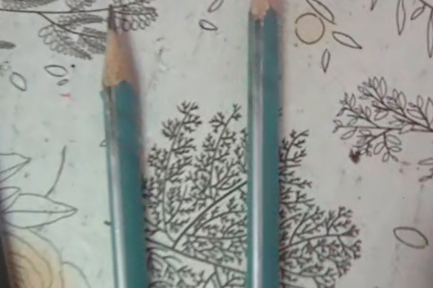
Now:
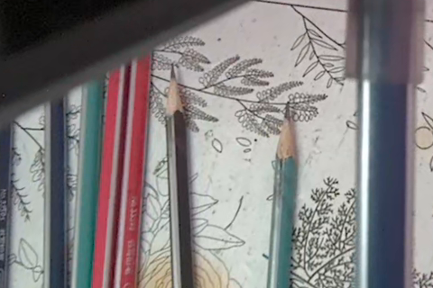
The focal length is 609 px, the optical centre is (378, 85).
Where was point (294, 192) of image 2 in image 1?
[137, 129]
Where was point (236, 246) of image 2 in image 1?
[65, 216]
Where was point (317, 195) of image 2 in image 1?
[170, 129]
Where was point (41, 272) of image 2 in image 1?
out of view
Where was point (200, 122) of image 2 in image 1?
out of view
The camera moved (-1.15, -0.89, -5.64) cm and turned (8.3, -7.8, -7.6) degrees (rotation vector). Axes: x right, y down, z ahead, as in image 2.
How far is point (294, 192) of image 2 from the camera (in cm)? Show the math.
Same point in image 1: (137, 129)
Lens distortion: small, but non-square pixels can throw off triangulation
Depth by eye ≈ 20.5 cm
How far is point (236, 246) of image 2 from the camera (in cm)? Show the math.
Same point in image 1: (65, 216)
Lens distortion: small, but non-square pixels can throw off triangulation
Depth by eye ≈ 20.8 cm
